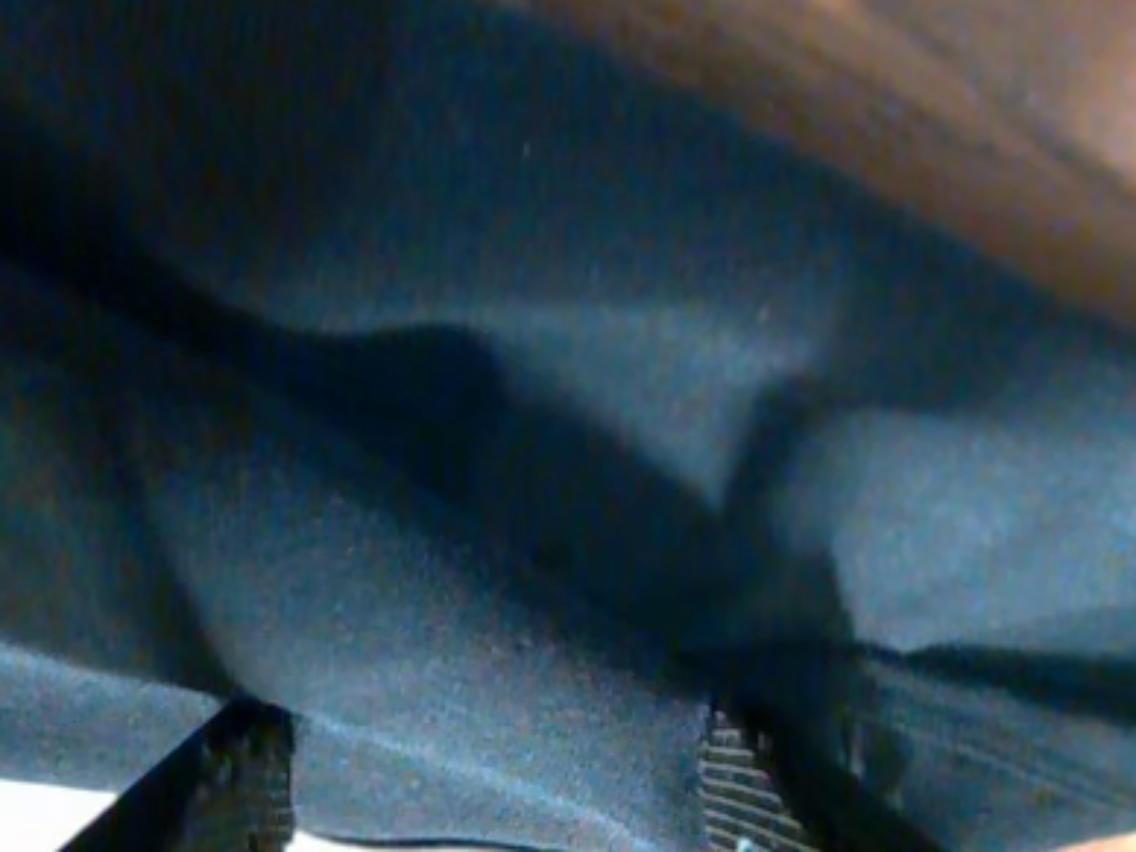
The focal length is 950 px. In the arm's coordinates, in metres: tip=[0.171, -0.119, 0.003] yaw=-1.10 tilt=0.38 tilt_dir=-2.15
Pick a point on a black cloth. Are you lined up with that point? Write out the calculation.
Black cloth: at (194, 332)
Going straight down, the gripper lands at: (475, 665)
Gap right in the picture ≈ -0.022 m
Gap up in the picture ≈ 0.041 m
Picture right, in the arm's axes = (cos(yaw), sin(yaw)) = (cos(-1.10), sin(-1.10)) = (0.454, -0.891)
Picture up, in the arm's axes = (-sin(yaw), cos(yaw)) = (0.891, 0.454)
Move = gap right · picture right + gap up · picture up = -0.022 · (0.454, -0.891) + 0.041 · (0.891, 0.454) = (0.027, 0.038) m
Goal = tip + move = (0.171, -0.119) + (0.027, 0.038) = (0.198, -0.081) m
Length of the move = √(0.027² + 0.038²) = 0.047 m
Lined up (within 0.02 m)? 0.047 ≥ 0.02, so no
